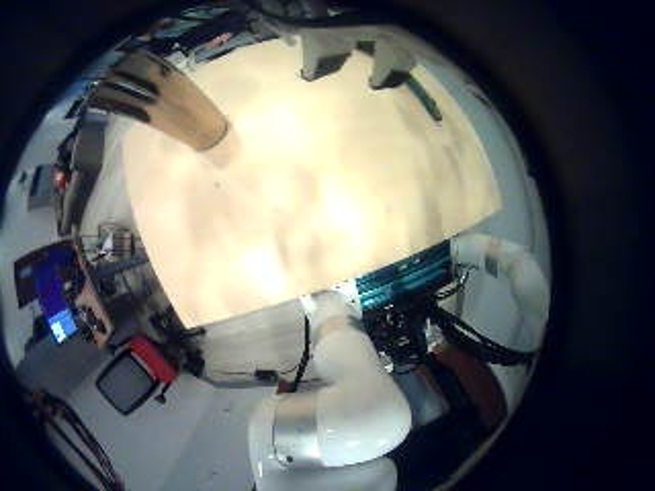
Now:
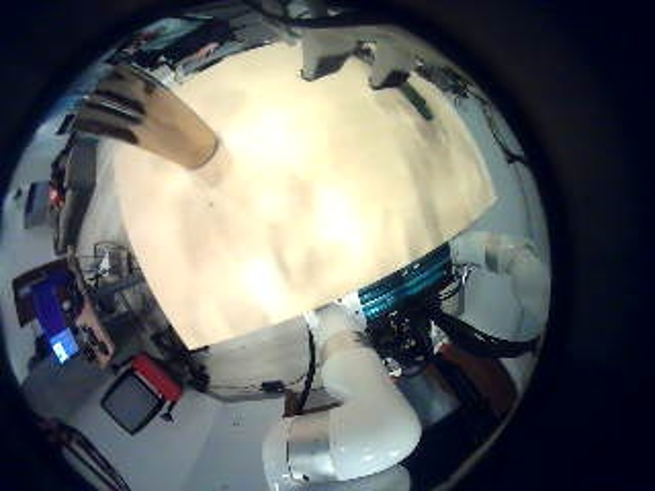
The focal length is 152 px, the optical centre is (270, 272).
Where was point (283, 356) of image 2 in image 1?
[278, 346]
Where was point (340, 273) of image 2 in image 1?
[339, 260]
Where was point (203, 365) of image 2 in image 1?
[200, 349]
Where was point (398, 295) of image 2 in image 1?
[395, 289]
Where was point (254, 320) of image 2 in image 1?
[252, 301]
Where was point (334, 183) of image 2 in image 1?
[339, 172]
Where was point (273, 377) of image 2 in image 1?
[267, 365]
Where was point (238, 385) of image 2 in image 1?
[232, 371]
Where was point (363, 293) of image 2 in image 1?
[361, 283]
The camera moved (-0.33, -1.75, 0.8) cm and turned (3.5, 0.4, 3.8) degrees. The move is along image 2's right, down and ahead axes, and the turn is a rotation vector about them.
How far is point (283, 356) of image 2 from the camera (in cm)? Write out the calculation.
In image 1: (278, 346)
Lens distortion: too large to triangulate
Depth: about 134.2 cm
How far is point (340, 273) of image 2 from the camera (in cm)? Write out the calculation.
In image 1: (339, 260)
Lens distortion: small
Corrected for the turn = (339, 260) rotated by (-3.5, -0.4, -3.8) degrees = (337, 265)
Disparity in y = 265 - 273 = -8 px, too small to triangulate
Depth: about 29.0 cm
